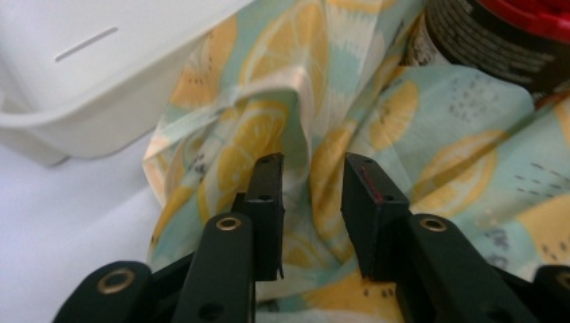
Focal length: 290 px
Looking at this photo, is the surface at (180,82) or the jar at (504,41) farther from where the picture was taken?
It would be the surface at (180,82).
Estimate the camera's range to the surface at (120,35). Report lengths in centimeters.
It's roughly 15.7 centimeters from the lens.
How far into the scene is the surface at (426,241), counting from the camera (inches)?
It's 2.4 inches away.
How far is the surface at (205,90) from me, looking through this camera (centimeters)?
Close to 11.0 centimeters.
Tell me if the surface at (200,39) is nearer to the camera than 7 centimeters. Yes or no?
No.
